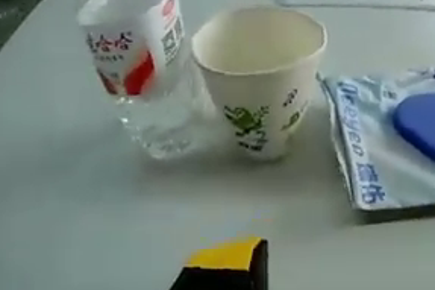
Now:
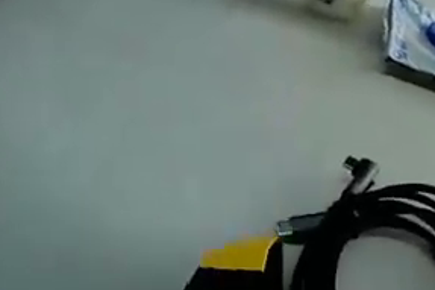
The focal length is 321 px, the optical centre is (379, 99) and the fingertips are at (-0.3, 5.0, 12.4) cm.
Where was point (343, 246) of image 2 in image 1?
out of view
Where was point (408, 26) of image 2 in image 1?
[368, 131]
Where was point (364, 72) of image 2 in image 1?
[331, 229]
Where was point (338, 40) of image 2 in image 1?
[284, 191]
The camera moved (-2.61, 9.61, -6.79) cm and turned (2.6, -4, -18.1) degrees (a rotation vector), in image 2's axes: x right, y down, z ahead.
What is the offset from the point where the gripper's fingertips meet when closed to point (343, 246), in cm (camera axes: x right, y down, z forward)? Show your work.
Same point in image 1: out of view, so can't triangulate
Depth by eye: about 13.4 cm
Right of the camera: about -1.6 cm
Down from the camera: about 6.7 cm
From the fingertips = (right, down, depth) - fingertips = (-1.6, 6.7, 13.4) - (-0.3, 5.0, 12.4) = (-1.3, 1.7, 1.0) cm
If I closed now, would that point be between the fingertips? maybe
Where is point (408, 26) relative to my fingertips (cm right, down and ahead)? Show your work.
Same point in image 1: (368, 131)
Lens distortion: small
Corrected for the turn = (368, 131) rotated by (-2.6, 4, 18.1) degrees = (378, 144)
Shift in y = 144 - 26 = 118 px
Pixels from centre = 144 - 99 = 45 px
Depth = (focal length * move down - pixels from centre * move ahead) / shift = (321 * 9.61 - 45 * (-6.79)) / 118 = (3084.81 - (-305.55)) / 118 = 3390.36 / 118 = 28.7 cm
Right of the camera = (x - centre x) * depth / focal length = (408 - 379) * 28.7 / 321 = 2.6 cm
Down from the camera = (y - centre y) * depth / focal length = (26 - 99) * 28.7 / 321 = -6.5 cm
From the fingertips = (right, down, depth) - fingertips = (2.6, -6.5, 28.7) - (-0.3, 5.0, 12.4) = (2.9, -11.5, 16.3) cm
If I closed now, would that point be between the fingertips? no
